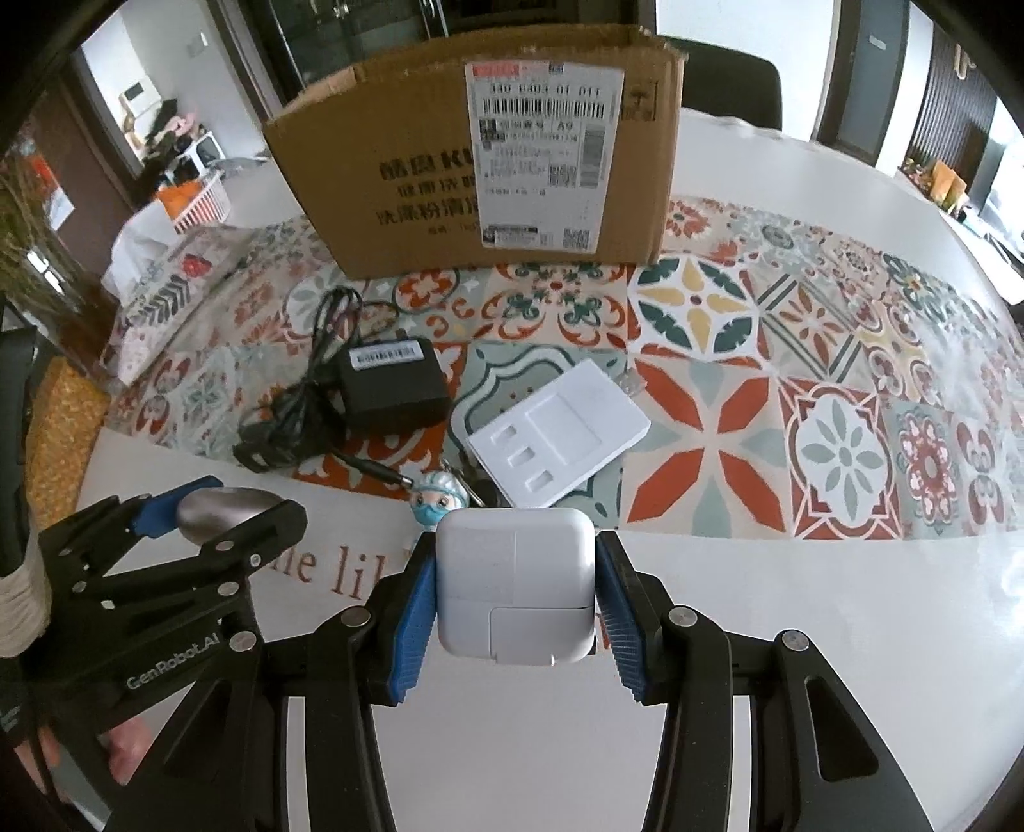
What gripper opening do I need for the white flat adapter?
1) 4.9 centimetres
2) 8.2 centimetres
1)
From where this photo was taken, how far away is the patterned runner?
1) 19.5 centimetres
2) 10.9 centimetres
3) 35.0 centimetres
1)
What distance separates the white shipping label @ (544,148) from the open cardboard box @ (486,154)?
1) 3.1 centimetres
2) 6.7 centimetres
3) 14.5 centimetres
1)
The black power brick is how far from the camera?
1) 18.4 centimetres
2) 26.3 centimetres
1)
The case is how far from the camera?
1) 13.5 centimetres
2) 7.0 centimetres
1)
